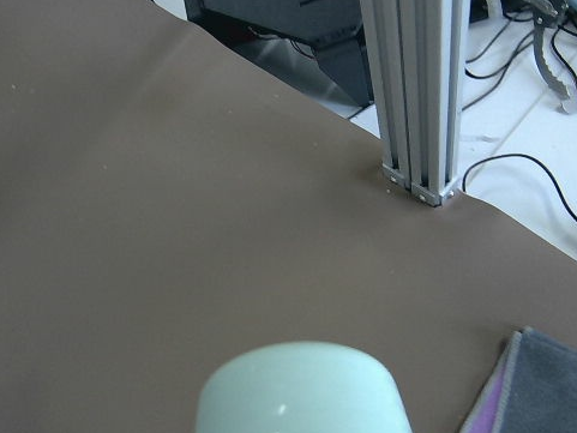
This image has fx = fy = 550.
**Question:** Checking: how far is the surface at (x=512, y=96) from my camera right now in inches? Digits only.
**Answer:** 26.9

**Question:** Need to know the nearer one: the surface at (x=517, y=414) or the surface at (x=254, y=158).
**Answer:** surface at (x=517, y=414)

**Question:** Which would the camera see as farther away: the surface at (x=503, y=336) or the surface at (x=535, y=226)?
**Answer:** surface at (x=535, y=226)

